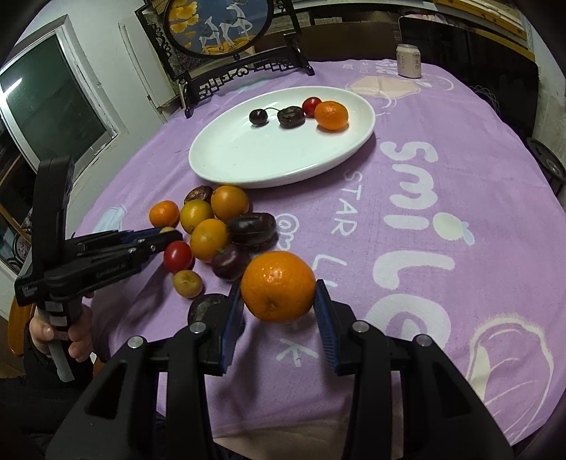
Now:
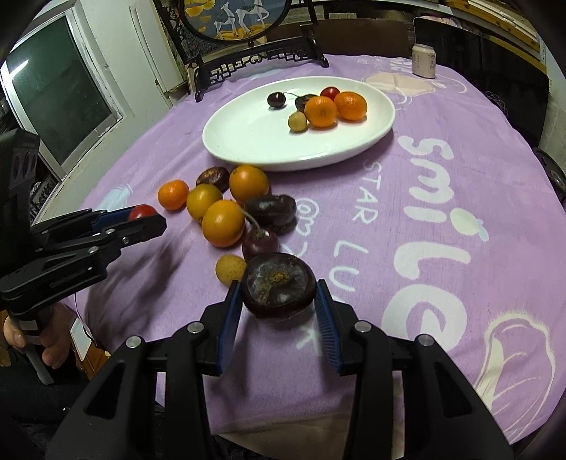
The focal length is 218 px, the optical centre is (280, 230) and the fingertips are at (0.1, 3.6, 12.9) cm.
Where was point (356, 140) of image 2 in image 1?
[336, 150]
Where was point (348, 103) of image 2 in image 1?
[328, 113]
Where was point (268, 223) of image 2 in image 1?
[248, 241]
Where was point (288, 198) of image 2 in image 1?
[267, 216]
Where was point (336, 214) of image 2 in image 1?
[315, 228]
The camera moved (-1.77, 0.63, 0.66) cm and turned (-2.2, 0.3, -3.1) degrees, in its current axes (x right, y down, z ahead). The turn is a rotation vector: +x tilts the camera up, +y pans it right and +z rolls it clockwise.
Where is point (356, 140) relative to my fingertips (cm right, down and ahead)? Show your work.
Same point in image 1: (336, 150)
Lens distortion: too large to triangulate
Depth by eye ~ 22.3 cm
Right of the camera ~ 8.6 cm
Down from the camera ~ -10.4 cm
Offset = (right, down, depth) - fingertips = (8.6, -10.4, 22.3) - (0.1, 3.6, 12.9) = (8.5, -14.0, 9.4) cm
Between the fingers? no
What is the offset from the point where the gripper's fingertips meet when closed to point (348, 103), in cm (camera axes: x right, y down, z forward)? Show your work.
Same point in image 1: (328, 113)
Lens distortion: too large to triangulate
Depth by eye ~ 22.8 cm
Right of the camera ~ 8.4 cm
Down from the camera ~ -15.9 cm
Offset = (right, down, depth) - fingertips = (8.4, -15.9, 22.8) - (0.1, 3.6, 12.9) = (8.3, -19.5, 9.9) cm
Between the fingers? no
